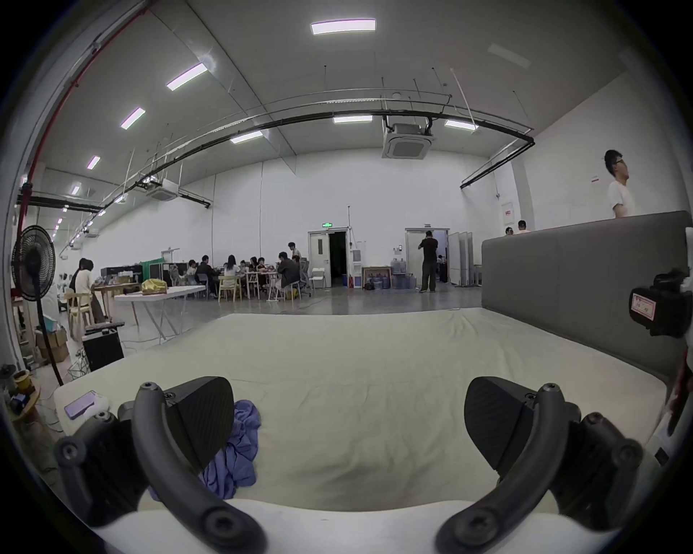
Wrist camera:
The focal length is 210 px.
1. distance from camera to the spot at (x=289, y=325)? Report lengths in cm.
122 cm
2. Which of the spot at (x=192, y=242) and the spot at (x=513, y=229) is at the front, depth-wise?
the spot at (x=513, y=229)
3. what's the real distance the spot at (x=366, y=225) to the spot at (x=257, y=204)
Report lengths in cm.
431 cm
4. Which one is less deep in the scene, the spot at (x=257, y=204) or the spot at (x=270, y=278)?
the spot at (x=270, y=278)
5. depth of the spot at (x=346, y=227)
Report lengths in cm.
717 cm
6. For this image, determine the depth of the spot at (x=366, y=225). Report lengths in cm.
715 cm
